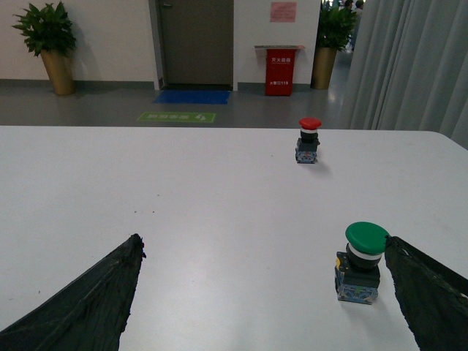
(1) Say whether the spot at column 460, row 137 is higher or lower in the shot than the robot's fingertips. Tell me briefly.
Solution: The spot at column 460, row 137 is higher in the shot.
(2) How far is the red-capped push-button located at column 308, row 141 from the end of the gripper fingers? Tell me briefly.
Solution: It's 42.4 cm.
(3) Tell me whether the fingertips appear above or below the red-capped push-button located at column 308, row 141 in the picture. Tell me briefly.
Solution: The fingertips appear below the red-capped push-button located at column 308, row 141 in the picture.
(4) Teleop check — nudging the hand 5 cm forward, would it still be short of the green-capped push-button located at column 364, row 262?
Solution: Yes.
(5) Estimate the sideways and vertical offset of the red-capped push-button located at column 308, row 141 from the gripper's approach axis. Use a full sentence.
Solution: It's 11.6 cm to the right and 12.4 cm down in the gripper's frame.
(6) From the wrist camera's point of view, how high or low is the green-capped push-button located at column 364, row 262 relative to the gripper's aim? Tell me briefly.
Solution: 11.0 cm down in the wrist view.
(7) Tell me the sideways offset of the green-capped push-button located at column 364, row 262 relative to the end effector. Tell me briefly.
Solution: 9.9 cm to the right.
